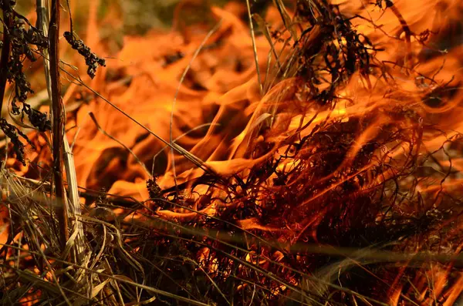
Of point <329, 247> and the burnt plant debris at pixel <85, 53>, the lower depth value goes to the burnt plant debris at pixel <85, 53>.
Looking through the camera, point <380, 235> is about forty-two inches away.
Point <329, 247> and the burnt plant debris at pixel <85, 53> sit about fourteen inches from each other.
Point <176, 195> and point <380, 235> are ten inches apart.
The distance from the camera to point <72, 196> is thirty-eight inches.
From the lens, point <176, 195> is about forty-four inches away.
